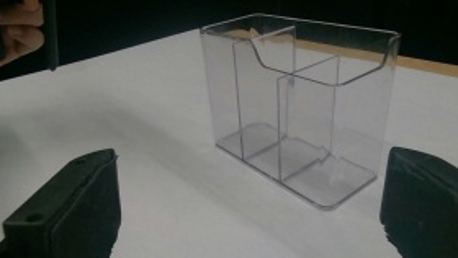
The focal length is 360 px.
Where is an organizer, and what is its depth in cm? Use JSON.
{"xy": [326, 123], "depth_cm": 19.7}
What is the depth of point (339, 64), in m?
0.242
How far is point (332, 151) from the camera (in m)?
0.205
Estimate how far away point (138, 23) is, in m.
0.840
